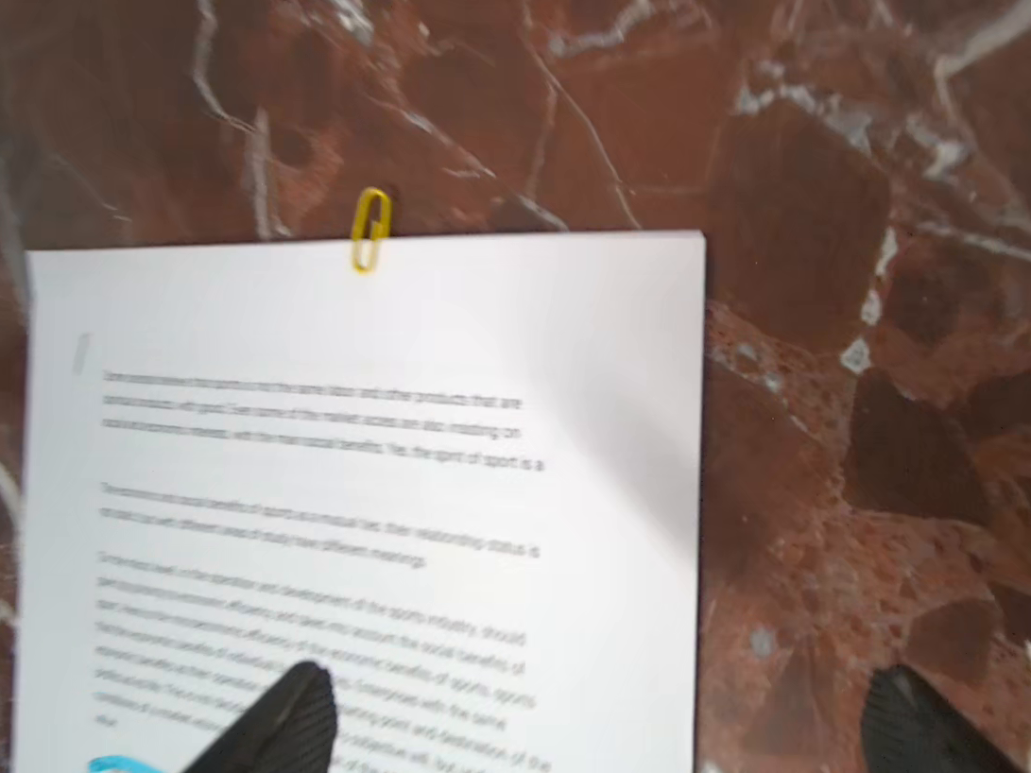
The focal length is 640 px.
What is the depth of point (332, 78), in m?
0.171
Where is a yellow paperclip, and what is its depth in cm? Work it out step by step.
Pixel: (380, 226)
Endpoints: (363, 273), (378, 188)
Size in the image = sqrt((378 - 363)**2 + (273 - 188)**2) = 86 px
Actual size ~ 2.1 cm
Distance = focal length * actual size / size in the image = 640 * 2.1 / 86 = 15.6 cm
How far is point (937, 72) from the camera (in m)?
0.126
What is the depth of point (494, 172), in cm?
15.6
